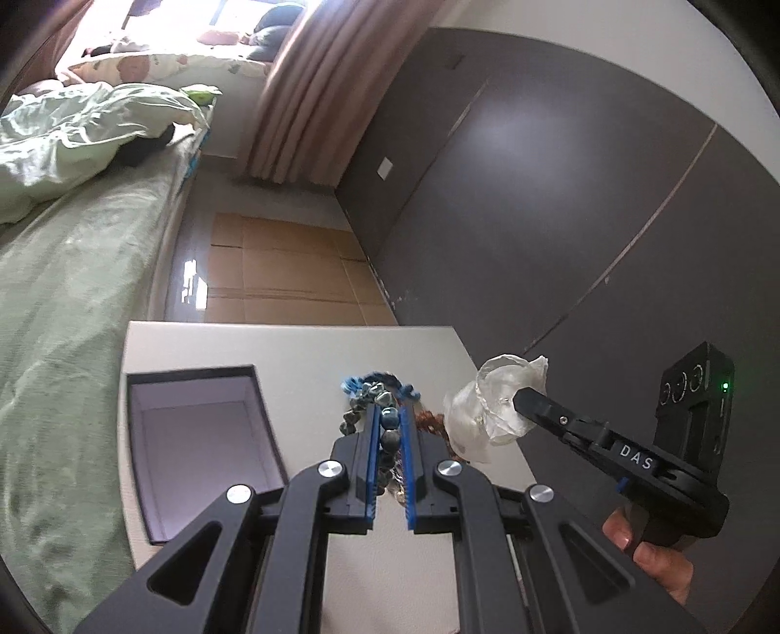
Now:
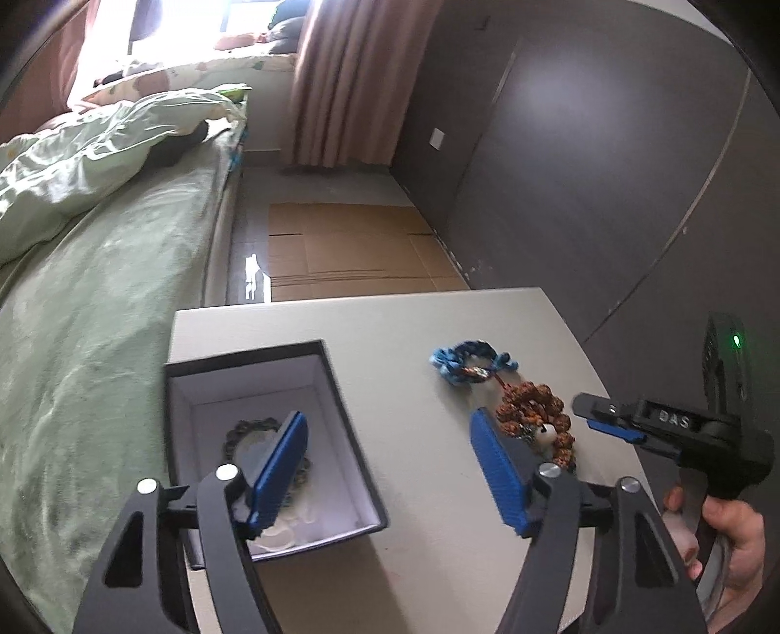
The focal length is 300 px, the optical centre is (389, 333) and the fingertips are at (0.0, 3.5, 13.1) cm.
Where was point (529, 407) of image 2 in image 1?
[426, 432]
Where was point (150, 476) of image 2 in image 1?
[106, 469]
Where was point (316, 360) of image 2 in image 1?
[248, 381]
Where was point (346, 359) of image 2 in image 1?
[272, 380]
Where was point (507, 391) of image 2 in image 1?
[409, 417]
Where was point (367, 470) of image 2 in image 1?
[286, 476]
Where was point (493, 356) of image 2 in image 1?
[398, 387]
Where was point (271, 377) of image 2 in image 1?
[211, 392]
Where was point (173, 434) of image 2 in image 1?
[133, 436]
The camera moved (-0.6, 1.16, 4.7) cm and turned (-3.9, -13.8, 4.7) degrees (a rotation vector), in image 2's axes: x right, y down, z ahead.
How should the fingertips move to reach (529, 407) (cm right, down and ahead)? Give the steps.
Same point in image 1: (426, 432)
Lens distortion: too large to triangulate
Depth ≈ 24.0 cm
Right of the camera ≈ 12.4 cm
Down from the camera ≈ 6.5 cm
Offset = (right, down, depth) − fingertips = (12.4, 6.5, 24.0) − (0.0, 3.5, 13.1) = (12.4, 3.0, 10.9) cm
Would closing now pinch that exact spot? no
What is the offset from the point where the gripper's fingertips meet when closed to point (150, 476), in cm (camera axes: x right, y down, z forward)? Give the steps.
Same point in image 1: (106, 469)
Lens distortion: too large to triangulate
Depth ≈ 14.8 cm
Right of the camera ≈ -17.6 cm
Down from the camera ≈ 10.5 cm
Offset = (right, down, depth) − fingertips = (-17.6, 10.5, 14.8) − (0.0, 3.5, 13.1) = (-17.6, 7.0, 1.7) cm
Would closing now pinch that exact spot? no
